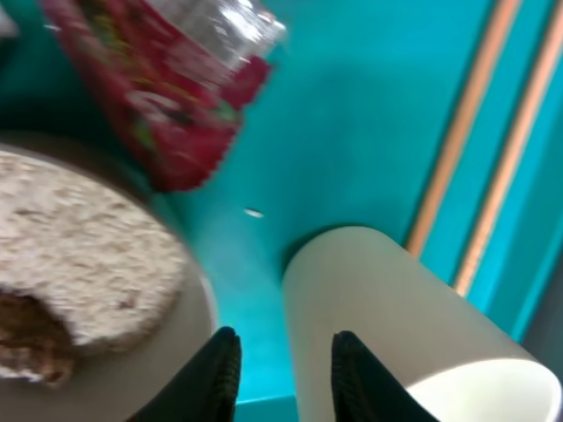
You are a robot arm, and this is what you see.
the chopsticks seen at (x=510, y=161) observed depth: 6.5 in
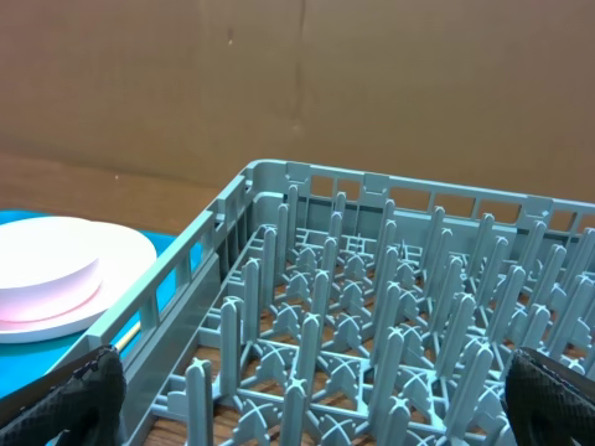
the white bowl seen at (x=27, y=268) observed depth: 13.1 in
